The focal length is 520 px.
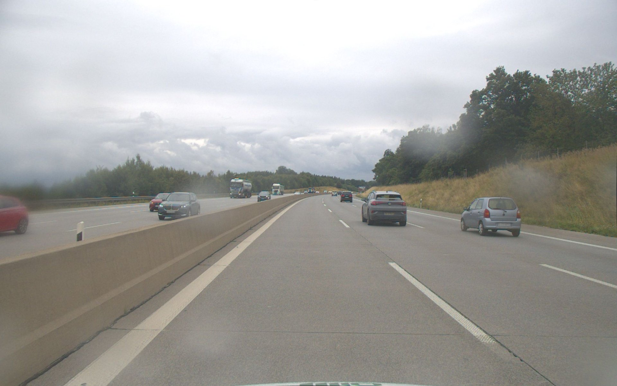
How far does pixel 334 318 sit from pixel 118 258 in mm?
2735

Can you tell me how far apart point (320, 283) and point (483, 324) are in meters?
3.13

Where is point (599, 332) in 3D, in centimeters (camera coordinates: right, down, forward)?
(327, 155, 593)

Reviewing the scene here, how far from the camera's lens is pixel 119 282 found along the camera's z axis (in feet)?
20.8

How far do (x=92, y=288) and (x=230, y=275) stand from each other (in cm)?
400

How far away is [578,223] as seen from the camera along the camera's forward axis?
25695 millimetres

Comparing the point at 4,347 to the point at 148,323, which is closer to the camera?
the point at 4,347

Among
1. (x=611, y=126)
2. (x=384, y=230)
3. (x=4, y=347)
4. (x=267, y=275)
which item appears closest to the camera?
(x=4, y=347)

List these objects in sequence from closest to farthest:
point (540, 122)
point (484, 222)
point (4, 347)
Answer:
1. point (4, 347)
2. point (484, 222)
3. point (540, 122)

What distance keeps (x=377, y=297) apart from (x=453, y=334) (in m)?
2.02

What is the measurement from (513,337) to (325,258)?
6637mm

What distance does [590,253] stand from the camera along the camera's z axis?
46.4ft

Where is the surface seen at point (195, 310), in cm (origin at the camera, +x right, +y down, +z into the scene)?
(-151, 147, 665)

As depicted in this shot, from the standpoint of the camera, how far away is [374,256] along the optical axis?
1262 centimetres

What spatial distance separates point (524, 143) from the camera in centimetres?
7001

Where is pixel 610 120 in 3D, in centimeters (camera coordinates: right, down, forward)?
(3452, -764, 6034)

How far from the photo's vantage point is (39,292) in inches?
176

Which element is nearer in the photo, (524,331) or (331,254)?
(524,331)

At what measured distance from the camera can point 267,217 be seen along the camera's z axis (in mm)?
29074

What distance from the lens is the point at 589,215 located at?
30.1 m

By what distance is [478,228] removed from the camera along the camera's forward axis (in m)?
20.7

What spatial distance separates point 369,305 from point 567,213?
2893 centimetres

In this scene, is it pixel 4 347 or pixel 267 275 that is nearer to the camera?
pixel 4 347
